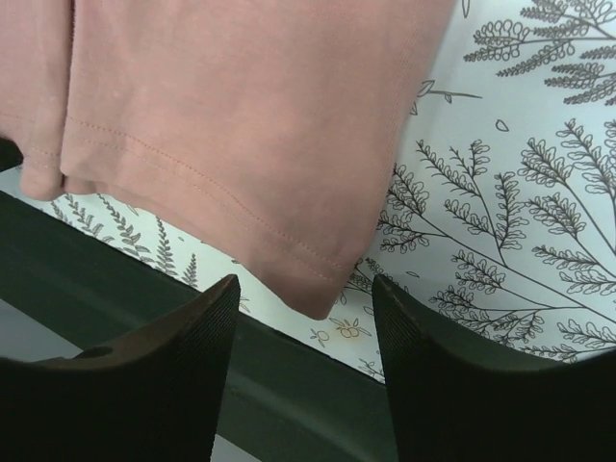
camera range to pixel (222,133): 6 in
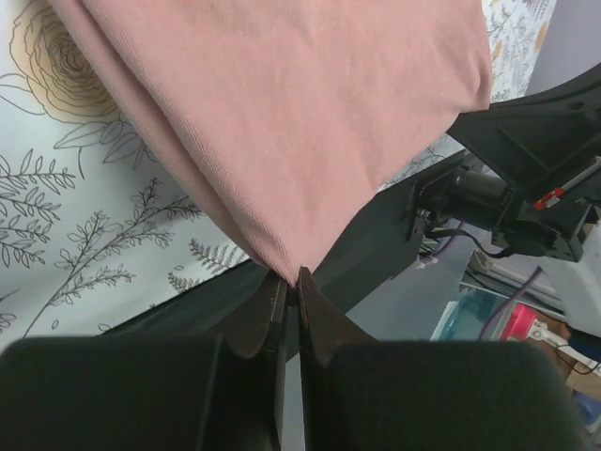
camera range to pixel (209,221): 8 in
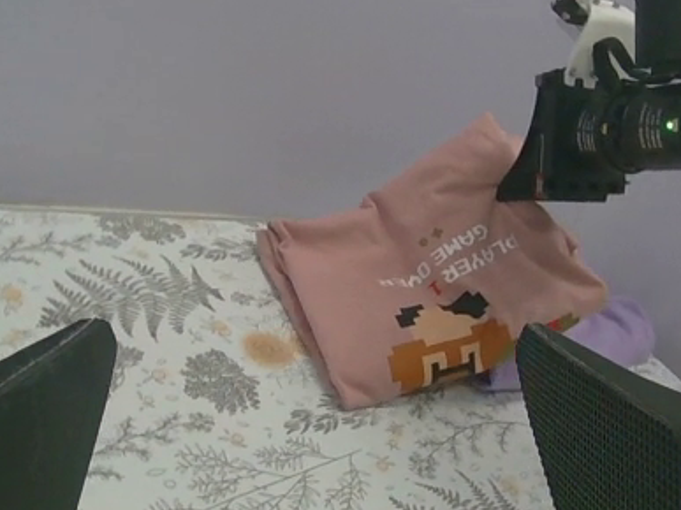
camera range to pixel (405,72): 28 in
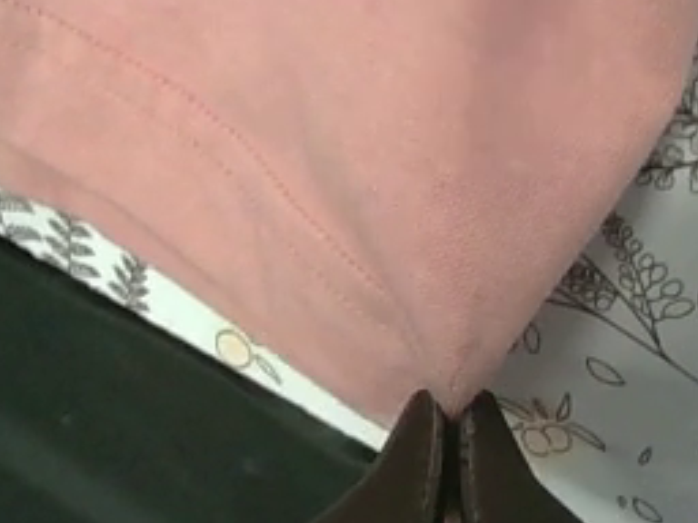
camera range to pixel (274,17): 6 in
